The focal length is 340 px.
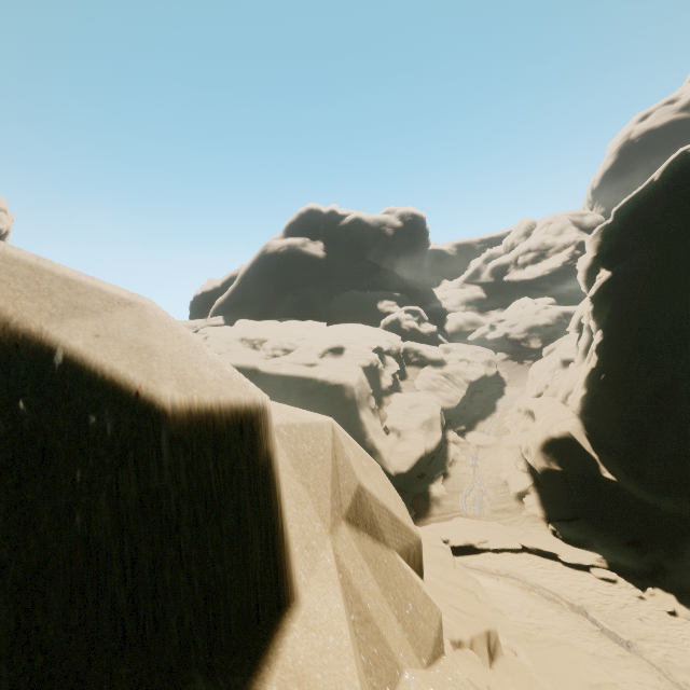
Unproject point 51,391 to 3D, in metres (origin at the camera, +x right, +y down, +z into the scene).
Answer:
(-0.51, 0.08, 0.59)

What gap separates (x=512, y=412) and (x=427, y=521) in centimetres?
1743

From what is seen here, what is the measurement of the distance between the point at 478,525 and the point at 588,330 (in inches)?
597

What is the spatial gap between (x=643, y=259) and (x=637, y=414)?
8174mm

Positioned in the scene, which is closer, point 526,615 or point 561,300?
point 526,615

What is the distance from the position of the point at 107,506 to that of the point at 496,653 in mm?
12386

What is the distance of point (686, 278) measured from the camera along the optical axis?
16.6 meters

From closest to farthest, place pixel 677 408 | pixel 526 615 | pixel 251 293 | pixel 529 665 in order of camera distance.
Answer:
pixel 529 665
pixel 526 615
pixel 677 408
pixel 251 293

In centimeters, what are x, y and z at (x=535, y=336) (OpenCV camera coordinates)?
(2877, -122, 5216)

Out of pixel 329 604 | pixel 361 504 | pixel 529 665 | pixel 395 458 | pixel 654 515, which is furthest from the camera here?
pixel 395 458

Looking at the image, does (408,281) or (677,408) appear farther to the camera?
(408,281)

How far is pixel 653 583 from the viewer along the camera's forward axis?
15523mm

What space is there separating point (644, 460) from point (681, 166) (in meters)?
15.1

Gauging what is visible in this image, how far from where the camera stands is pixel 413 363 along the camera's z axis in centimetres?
4275

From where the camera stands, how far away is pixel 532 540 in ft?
63.2

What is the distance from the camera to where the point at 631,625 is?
1339cm

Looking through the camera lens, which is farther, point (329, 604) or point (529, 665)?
point (529, 665)

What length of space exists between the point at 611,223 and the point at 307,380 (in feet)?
76.5

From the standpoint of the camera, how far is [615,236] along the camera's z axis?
20.0 meters

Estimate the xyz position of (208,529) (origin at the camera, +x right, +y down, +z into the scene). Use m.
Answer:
(-0.26, 0.35, 0.66)

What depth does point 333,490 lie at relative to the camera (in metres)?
1.53

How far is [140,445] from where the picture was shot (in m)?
0.60

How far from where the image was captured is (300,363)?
32344mm
